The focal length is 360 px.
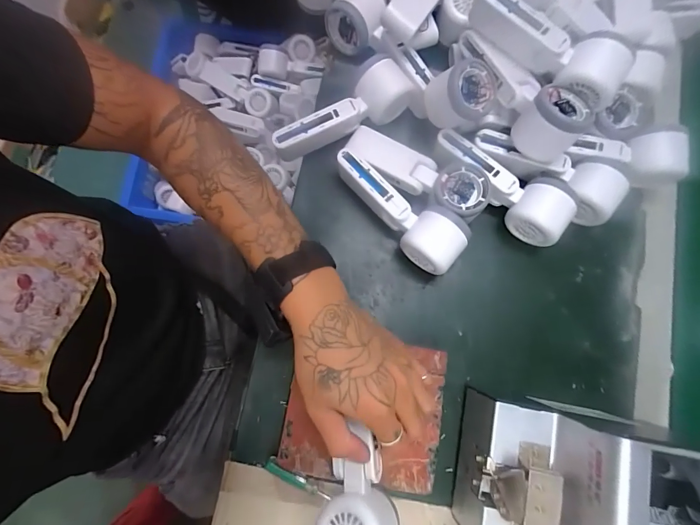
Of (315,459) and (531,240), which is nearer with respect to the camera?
(315,459)

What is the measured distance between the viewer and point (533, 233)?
0.385m

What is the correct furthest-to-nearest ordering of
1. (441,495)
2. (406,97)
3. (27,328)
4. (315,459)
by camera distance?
(406,97) → (441,495) → (315,459) → (27,328)

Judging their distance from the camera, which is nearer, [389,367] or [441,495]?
[389,367]

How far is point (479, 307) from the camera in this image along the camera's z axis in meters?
0.405

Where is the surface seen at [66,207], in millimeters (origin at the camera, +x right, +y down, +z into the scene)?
(-210, -41, 268)

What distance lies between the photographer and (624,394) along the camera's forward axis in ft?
1.256

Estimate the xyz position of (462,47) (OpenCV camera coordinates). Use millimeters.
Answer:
(126, -240, 403)

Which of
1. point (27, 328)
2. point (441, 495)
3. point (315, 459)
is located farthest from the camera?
point (441, 495)

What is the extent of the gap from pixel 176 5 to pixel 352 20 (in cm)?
97.0

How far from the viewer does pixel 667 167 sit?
0.380m

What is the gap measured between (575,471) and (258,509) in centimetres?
28.8

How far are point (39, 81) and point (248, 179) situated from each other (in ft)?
0.473

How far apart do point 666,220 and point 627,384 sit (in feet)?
0.651

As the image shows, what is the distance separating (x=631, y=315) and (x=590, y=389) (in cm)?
9.6

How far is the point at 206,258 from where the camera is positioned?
0.528 m

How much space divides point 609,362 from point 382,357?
0.282m

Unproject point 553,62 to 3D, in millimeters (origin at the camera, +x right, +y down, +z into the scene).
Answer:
(203, -200, 361)

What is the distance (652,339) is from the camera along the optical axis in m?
0.395

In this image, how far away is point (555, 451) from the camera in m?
0.298

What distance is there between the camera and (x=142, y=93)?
0.929 feet

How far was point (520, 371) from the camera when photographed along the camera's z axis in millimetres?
390

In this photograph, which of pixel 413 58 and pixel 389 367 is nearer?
pixel 389 367
